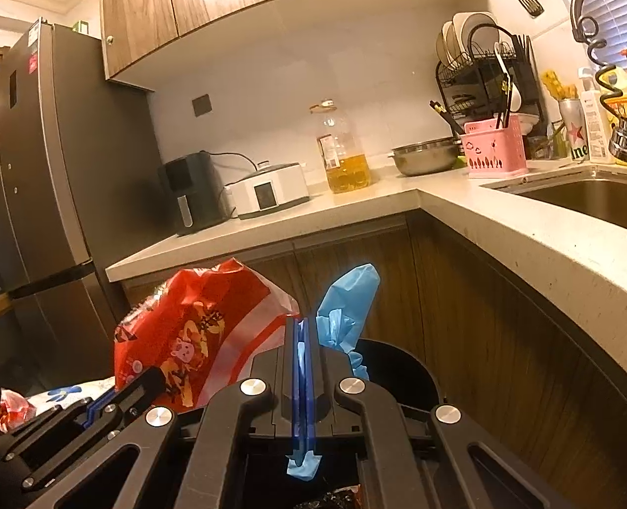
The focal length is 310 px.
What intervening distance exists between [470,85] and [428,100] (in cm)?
20.9

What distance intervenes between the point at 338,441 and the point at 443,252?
2.164 ft

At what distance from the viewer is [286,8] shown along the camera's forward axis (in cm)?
84.6

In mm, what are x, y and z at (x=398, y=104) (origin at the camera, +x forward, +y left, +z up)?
(1147, -363, 626)

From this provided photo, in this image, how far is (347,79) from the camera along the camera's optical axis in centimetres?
113.7

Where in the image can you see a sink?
[598, 195]

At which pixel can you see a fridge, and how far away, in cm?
(43, 176), 65.5 cm

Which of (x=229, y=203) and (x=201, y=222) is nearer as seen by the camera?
(x=201, y=222)

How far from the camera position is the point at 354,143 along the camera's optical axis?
1.031 m

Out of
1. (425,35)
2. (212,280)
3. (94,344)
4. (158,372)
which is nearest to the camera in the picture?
(158,372)

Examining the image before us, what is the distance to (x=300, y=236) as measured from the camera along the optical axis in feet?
2.558

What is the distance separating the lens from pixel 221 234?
0.808m

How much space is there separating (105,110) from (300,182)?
84.6cm

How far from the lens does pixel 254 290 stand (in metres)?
0.192

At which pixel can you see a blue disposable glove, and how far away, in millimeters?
(348, 297), 157 millimeters

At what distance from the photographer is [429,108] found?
1.138 metres

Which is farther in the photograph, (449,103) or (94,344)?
(449,103)

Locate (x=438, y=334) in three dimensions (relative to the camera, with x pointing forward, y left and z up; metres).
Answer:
(0.783, -0.347, -0.221)

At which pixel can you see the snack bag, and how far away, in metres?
(197,329), 0.191 metres

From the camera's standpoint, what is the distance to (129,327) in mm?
154

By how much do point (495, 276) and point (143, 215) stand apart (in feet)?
3.974
